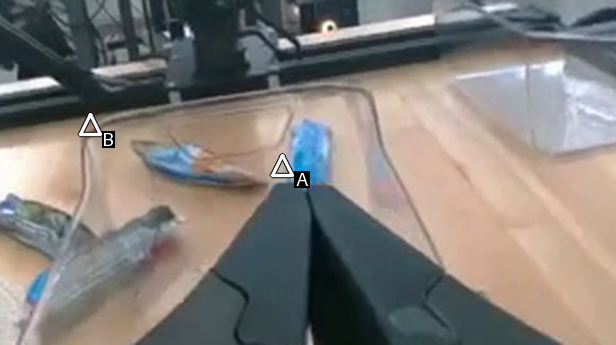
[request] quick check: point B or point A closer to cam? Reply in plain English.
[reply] That would be point A.
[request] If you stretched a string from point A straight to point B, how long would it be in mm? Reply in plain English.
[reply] approx 256mm
